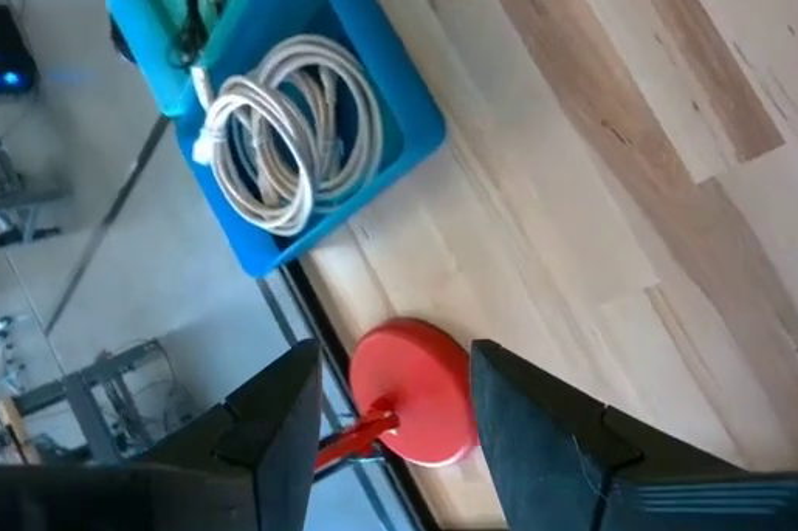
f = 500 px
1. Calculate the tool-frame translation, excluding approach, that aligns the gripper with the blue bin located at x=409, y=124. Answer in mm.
Right 26 mm, up 40 mm
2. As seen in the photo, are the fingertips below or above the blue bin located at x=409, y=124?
Below
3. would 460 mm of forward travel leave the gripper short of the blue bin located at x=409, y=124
No
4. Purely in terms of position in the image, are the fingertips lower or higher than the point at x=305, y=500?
Higher
